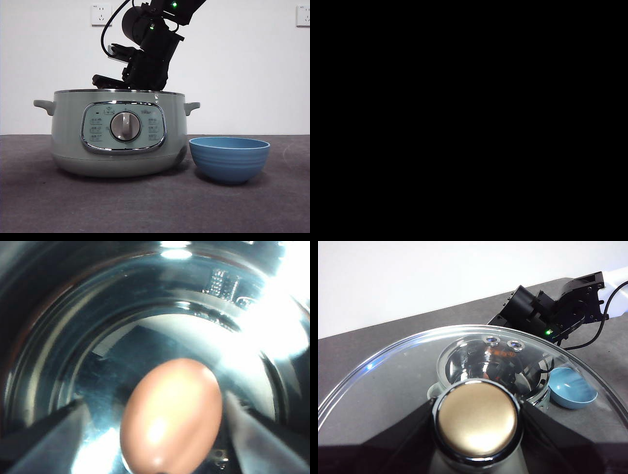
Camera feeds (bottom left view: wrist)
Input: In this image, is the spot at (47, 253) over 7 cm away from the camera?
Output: Yes.
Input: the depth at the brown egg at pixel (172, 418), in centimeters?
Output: ~11.1 cm.
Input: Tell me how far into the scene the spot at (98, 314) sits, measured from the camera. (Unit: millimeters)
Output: ~159 mm.
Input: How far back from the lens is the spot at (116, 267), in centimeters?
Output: ~14.4 cm.
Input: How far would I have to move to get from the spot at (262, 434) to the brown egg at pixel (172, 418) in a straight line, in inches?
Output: ~1.3 in.
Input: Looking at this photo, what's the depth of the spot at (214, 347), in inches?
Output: ~6.4 in.
